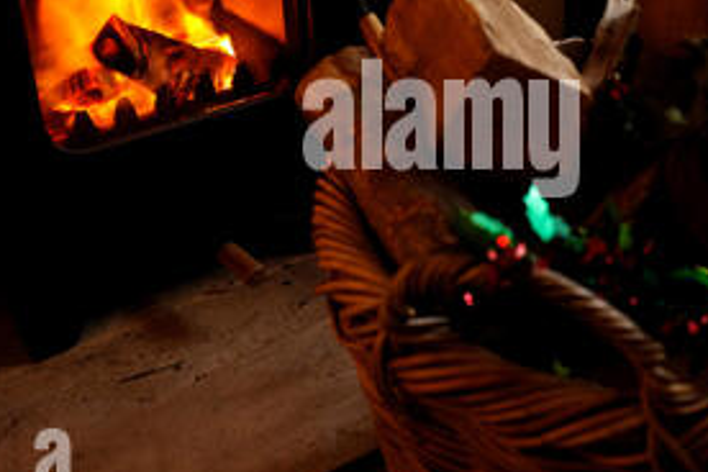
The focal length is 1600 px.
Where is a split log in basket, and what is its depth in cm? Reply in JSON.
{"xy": [391, 191], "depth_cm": 148.9}
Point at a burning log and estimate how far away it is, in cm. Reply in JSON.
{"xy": [157, 60], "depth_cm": 188.9}
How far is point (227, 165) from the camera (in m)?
1.907
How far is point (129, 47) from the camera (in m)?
1.867
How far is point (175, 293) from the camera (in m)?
1.946
